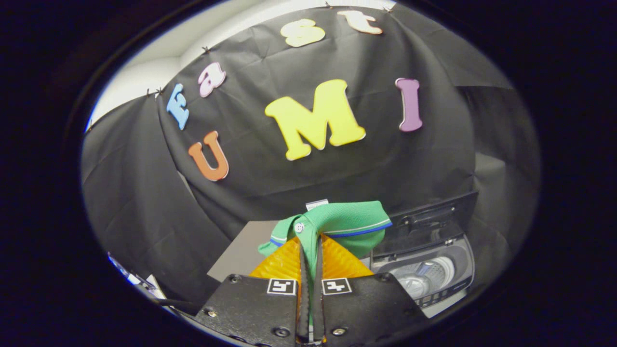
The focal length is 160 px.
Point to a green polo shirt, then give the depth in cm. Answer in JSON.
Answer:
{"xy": [344, 224], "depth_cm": 13.7}

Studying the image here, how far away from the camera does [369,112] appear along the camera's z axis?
0.562m

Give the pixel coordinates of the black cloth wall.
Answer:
(144,207)

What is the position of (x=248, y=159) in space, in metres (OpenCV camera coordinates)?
(-0.325, -0.093, 0.727)

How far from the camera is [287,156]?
2.260ft

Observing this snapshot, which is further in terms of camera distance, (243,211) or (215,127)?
(243,211)

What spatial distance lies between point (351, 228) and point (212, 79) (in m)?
0.962

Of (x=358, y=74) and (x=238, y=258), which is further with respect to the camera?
(x=358, y=74)

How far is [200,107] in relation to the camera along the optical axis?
0.626 meters

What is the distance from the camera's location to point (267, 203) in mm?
853

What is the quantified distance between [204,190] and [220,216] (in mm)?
251

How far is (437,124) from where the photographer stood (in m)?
0.530

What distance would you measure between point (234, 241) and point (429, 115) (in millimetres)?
1031

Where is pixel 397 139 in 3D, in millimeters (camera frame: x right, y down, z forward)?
(389, -191, 622)

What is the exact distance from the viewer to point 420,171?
0.696 meters

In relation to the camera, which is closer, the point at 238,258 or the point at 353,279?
the point at 353,279

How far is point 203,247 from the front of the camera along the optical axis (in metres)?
0.750

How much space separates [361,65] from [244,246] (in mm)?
885

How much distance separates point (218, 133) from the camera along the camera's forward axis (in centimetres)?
68.4

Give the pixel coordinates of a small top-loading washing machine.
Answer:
[424,272]
